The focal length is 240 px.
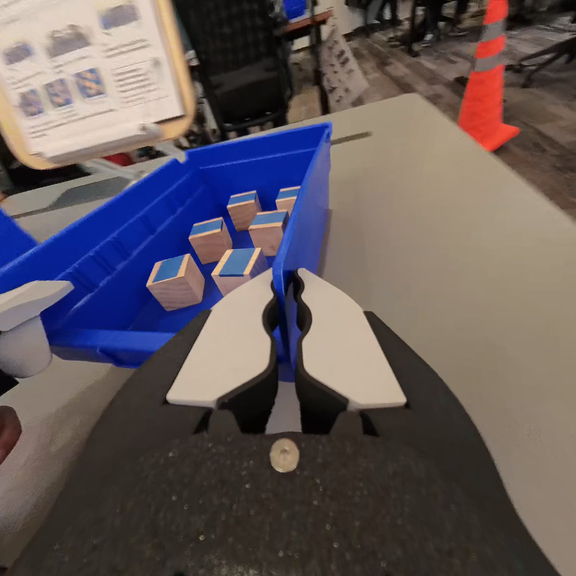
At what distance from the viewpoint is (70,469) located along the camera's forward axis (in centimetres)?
20.7

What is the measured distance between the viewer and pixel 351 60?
5.851 feet

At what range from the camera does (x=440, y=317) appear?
8.54 inches

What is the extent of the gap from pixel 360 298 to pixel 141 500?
230 mm

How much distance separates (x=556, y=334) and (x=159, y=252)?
0.38 m

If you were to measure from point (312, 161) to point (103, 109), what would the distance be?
0.38 metres

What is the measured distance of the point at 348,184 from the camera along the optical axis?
38.3cm

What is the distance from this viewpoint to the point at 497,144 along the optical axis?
4.686 ft

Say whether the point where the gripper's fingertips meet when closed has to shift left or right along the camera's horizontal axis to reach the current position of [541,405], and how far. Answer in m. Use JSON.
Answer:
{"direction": "right", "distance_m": 0.172}

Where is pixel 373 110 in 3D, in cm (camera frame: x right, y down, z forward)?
(19.2, -39.9, 54.4)

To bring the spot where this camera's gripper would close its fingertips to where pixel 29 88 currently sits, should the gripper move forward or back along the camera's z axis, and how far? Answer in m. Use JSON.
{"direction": "forward", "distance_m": 0.228}

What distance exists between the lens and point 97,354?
0.17 metres

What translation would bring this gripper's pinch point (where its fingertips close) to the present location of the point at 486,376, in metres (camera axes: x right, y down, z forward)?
(0.149, 0.076, 0.037)

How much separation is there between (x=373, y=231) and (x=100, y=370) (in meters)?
0.35

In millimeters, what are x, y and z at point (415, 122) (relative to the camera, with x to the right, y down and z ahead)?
(244, -315, 461)

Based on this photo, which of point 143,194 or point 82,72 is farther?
point 82,72

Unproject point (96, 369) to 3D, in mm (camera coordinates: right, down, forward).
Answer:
(-212, 90, 267)

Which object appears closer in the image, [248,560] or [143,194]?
[248,560]

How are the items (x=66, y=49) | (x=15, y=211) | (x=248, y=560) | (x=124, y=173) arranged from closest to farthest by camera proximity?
(x=248, y=560)
(x=66, y=49)
(x=124, y=173)
(x=15, y=211)

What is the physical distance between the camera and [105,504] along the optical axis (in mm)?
43

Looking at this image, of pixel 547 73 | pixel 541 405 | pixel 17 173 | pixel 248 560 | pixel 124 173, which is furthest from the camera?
pixel 547 73

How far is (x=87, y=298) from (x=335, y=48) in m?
2.41

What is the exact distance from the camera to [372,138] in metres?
0.46

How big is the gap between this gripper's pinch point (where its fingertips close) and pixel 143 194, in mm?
230

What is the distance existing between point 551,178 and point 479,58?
2.361 ft

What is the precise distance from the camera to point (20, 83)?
0.37 m

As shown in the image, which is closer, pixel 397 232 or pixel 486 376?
pixel 486 376
